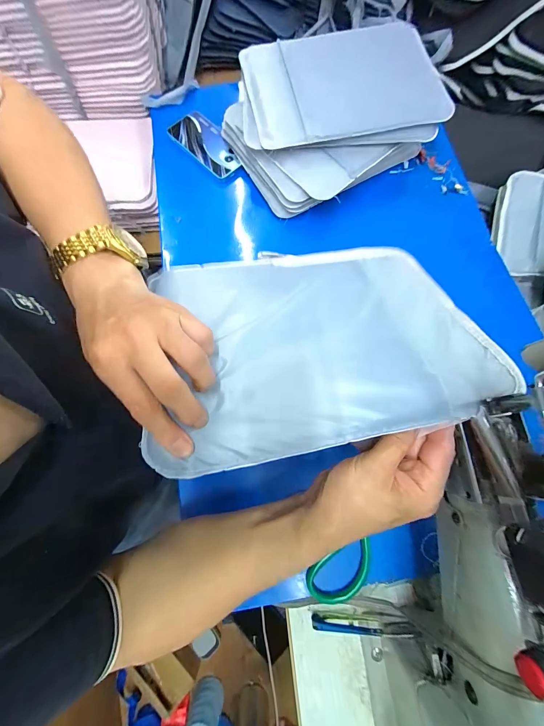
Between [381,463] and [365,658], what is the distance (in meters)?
0.29

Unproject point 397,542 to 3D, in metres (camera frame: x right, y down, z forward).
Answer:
(0.152, 0.217, 0.342)

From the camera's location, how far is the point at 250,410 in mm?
228

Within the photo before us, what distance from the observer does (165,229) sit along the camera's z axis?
49.2 cm

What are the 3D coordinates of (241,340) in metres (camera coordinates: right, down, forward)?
(-0.028, -0.021, 0.260)

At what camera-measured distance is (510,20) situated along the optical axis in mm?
558

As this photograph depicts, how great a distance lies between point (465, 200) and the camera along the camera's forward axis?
50.3 cm

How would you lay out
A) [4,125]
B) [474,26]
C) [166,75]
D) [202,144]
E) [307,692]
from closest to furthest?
[4,125] → [307,692] → [202,144] → [474,26] → [166,75]

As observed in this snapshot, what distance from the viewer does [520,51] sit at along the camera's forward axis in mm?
572

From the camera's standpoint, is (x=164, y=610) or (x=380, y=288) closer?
(x=164, y=610)

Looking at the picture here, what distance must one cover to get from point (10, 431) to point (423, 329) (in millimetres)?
335

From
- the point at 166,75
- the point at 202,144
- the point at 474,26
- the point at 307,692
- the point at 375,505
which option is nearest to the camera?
the point at 375,505

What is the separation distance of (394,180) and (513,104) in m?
0.35

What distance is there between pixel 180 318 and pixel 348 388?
0.469 ft

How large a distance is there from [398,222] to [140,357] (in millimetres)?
531

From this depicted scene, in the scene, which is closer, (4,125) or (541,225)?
(4,125)

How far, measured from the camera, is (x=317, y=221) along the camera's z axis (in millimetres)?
501

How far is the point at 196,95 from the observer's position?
1.891 feet

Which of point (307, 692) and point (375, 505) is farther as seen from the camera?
point (307, 692)

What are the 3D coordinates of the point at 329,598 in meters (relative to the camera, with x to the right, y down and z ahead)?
(0.065, 0.267, 0.322)

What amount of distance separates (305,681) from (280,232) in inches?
24.87

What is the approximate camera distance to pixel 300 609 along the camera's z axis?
0.35 meters

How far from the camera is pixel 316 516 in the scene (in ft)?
0.71
